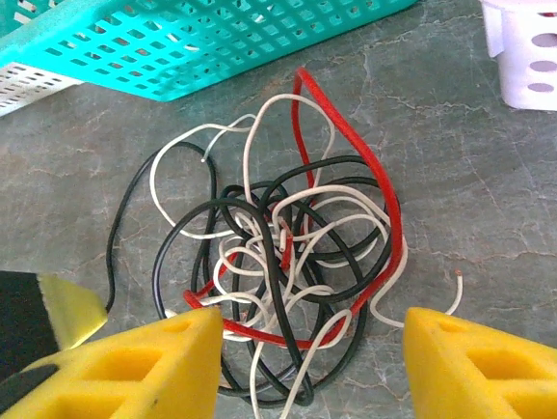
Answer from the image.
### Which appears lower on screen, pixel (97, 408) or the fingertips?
pixel (97, 408)

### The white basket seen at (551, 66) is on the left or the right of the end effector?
right

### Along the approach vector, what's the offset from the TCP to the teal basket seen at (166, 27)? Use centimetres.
12.4

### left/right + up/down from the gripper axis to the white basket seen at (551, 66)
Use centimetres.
7.9 right, 5.3 up

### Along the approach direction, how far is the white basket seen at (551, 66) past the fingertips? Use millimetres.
60

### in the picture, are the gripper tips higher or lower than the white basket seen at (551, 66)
lower

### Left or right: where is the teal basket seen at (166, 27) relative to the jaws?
left

